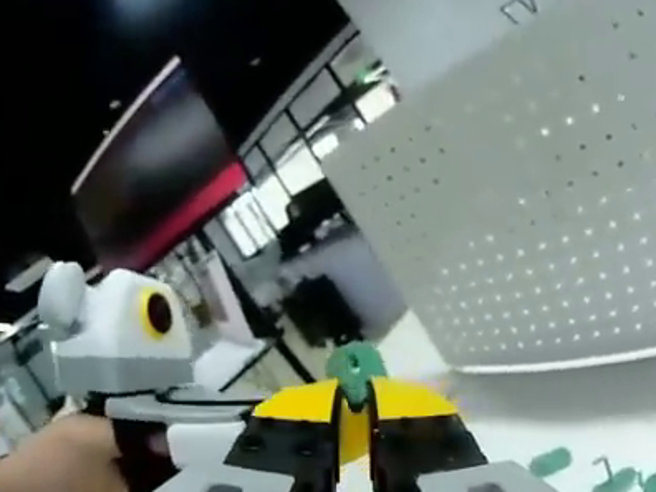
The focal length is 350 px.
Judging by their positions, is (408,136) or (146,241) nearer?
(408,136)

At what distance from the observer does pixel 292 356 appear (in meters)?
0.98

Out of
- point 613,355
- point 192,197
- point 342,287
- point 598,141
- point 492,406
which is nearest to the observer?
point 598,141

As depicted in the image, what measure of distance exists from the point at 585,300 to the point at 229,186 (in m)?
0.64

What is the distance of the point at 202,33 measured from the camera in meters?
2.44

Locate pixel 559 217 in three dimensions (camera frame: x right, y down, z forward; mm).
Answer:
(213, -22, 273)

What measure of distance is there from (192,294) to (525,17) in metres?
4.67

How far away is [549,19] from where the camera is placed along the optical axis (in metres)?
0.19

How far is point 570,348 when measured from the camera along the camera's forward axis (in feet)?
1.09

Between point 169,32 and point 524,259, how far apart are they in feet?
9.51

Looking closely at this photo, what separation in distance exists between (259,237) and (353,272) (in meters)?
3.10

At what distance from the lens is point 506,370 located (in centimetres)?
42.2

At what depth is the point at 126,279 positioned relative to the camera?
155 mm

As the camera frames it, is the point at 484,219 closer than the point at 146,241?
Yes

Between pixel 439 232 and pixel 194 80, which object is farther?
pixel 194 80

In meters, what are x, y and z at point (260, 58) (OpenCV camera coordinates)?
(-0.755, -1.986, 3.339)

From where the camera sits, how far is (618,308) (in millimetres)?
266

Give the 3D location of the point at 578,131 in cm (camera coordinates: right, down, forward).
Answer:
(20.4, -9.0, 22.2)

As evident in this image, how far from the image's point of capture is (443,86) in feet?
0.94

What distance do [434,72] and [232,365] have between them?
2.60m

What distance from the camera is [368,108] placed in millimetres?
3832

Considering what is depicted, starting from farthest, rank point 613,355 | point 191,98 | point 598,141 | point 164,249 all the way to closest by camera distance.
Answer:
1. point 164,249
2. point 191,98
3. point 613,355
4. point 598,141

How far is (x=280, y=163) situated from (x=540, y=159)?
5159 mm
